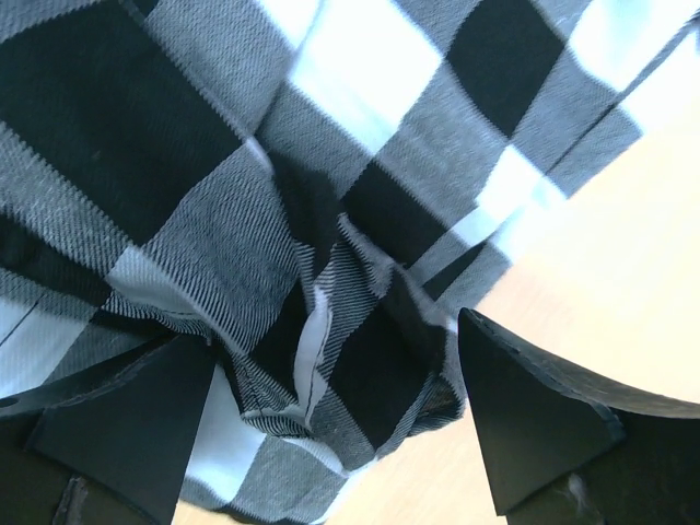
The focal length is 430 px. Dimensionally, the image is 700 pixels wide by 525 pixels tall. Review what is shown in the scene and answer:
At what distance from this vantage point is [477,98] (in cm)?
14.3

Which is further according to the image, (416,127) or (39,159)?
(416,127)

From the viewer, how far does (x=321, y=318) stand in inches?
4.76

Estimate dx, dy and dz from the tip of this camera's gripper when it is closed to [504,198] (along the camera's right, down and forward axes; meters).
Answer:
(0.061, -0.044, 0.010)

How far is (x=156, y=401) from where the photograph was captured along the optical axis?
0.335 feet

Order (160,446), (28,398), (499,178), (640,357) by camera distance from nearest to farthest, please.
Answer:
1. (28,398)
2. (160,446)
3. (499,178)
4. (640,357)

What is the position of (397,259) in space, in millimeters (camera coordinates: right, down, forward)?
(16, -2, 154)

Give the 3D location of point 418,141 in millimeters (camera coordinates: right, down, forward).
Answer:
(21, -40, 140)

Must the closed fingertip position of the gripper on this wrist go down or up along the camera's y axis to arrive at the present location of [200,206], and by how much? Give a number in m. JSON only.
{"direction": "up", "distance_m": 0.034}

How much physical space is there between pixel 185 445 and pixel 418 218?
0.101m

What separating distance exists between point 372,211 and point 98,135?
81mm

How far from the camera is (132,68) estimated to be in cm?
9.9

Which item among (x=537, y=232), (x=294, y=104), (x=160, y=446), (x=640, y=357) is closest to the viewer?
(x=160, y=446)

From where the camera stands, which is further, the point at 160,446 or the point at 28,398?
the point at 160,446

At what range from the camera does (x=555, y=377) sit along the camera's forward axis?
8.5 centimetres

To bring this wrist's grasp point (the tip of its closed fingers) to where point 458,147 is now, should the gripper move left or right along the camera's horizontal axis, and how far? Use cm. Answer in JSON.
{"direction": "right", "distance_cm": 4.1}

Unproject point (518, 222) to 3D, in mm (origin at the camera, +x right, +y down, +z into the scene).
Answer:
(68, -17, 175)

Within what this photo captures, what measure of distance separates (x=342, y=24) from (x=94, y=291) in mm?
98

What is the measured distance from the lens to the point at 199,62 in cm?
10.9

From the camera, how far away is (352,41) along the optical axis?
12.4 cm

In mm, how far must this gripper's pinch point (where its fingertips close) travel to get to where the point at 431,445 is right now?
102

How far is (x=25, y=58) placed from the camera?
89 mm

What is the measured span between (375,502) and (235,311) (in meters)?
0.150

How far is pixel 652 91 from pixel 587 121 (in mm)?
26

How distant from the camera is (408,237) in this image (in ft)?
0.501

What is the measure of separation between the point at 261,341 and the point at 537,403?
0.070 m

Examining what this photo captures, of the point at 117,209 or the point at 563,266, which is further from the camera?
the point at 563,266
